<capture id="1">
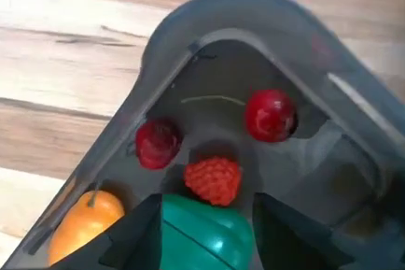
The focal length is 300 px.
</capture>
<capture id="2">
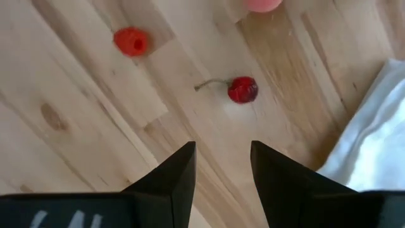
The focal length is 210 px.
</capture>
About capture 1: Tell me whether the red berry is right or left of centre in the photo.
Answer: Right
